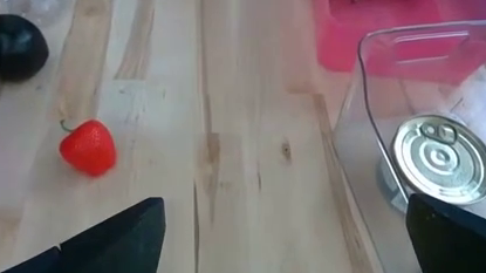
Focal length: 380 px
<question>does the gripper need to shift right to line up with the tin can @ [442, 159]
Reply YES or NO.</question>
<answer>YES</answer>
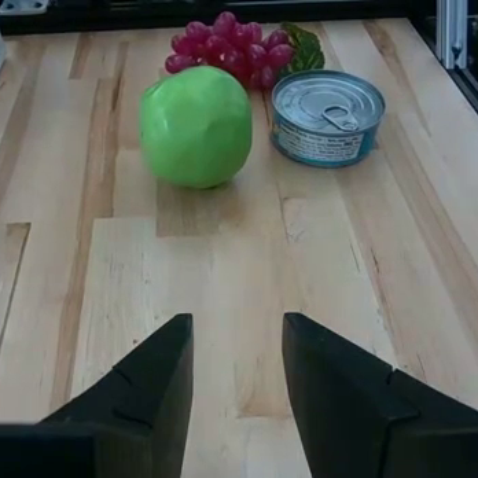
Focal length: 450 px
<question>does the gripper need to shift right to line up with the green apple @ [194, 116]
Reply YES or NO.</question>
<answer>NO</answer>
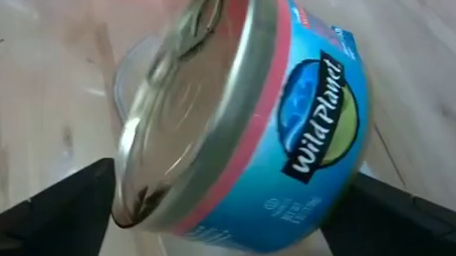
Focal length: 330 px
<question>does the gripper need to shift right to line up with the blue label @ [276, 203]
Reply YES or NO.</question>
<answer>YES</answer>
